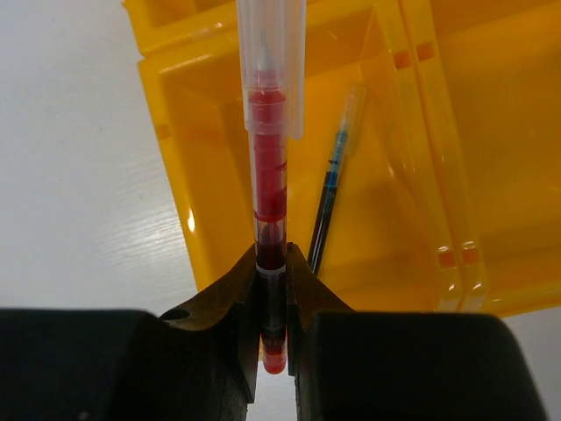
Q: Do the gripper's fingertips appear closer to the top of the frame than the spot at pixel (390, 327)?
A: Yes.
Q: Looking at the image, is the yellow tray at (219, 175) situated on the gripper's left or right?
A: Left.
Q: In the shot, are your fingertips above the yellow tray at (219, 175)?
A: No.
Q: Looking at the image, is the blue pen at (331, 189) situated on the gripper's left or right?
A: Right.
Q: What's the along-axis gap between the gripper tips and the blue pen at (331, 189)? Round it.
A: Roughly 7 centimeters.
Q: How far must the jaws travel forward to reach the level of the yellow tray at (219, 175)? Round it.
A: Roughly 6 centimeters.
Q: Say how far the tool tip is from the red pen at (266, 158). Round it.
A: Roughly 7 centimeters.
